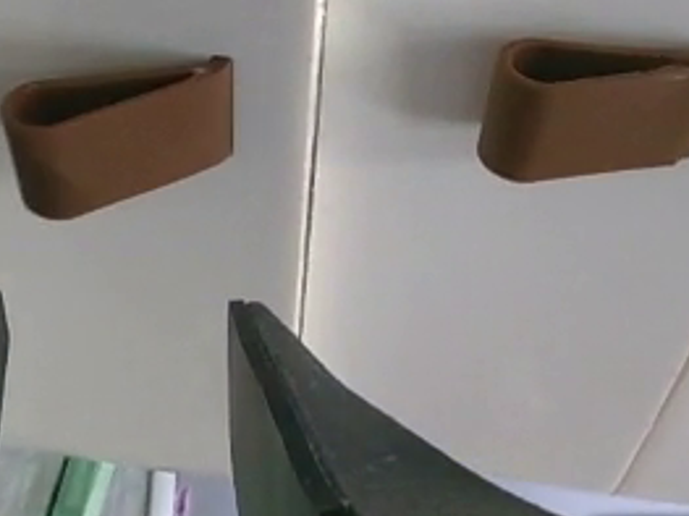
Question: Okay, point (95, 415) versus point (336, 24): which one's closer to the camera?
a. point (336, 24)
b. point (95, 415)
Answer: a.

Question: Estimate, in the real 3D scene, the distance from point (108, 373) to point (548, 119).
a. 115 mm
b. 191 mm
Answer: a.

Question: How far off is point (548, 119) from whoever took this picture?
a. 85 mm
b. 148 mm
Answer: b.

